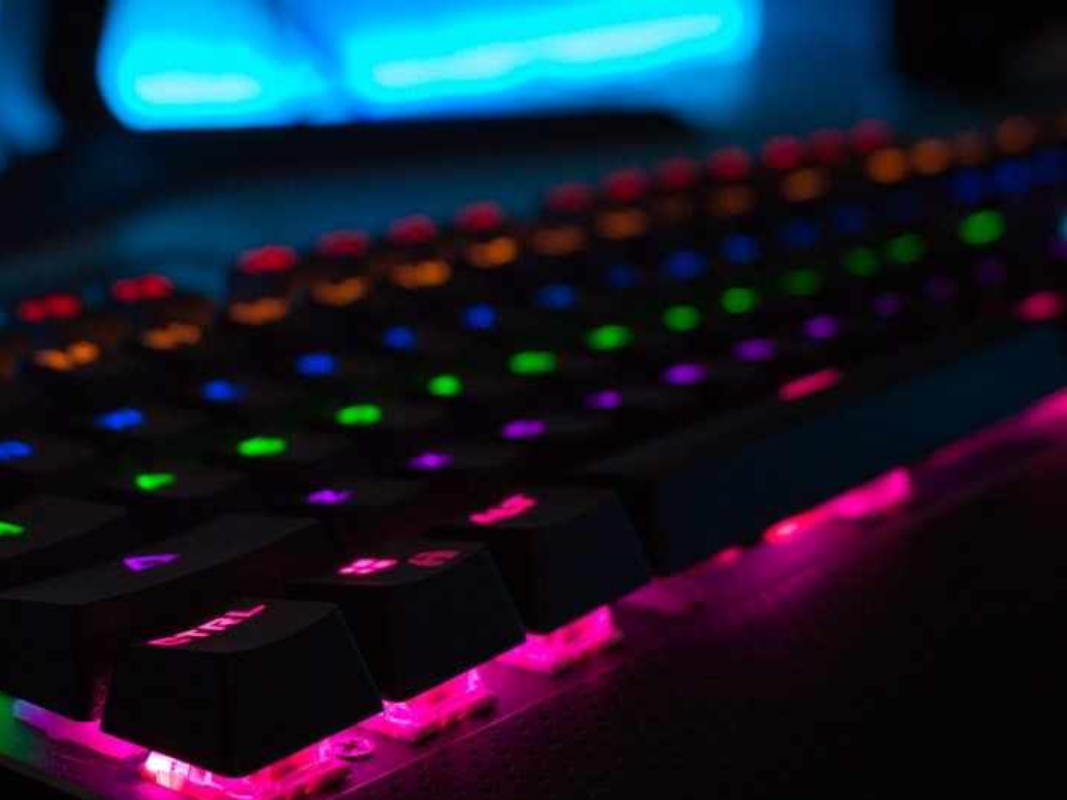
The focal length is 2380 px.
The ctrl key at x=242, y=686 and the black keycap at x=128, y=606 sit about 0.020m from each other.
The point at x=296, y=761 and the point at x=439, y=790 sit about 0.012m from each other.
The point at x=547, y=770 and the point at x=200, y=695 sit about 0.030m from each other.
